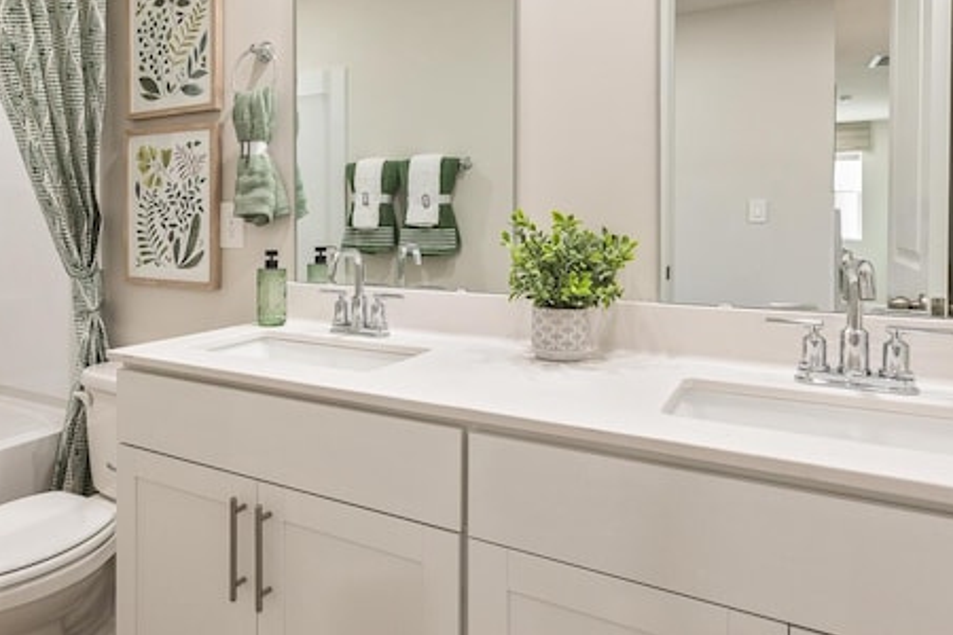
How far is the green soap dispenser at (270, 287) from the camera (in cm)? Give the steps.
Edges: (272, 248), (271, 327)
Real size ≈ 20.5 cm
Size in the image = √((272 - 271)² + (327 - 248)²) = 79 px
Focal length ≈ 660 px
Depth = focal length · real size / size in the image = 660 · 20.5 / 79 = 171.3 cm
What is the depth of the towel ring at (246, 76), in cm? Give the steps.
Edges: (273, 42), (222, 110)
Real size ≈ 24.3 cm
Size in the image = √((273 - 222)² + (110 - 42)²) = 85 px
Depth = focal length · real size / size in the image = 660 · 24.3 / 85 = 188.7 cm
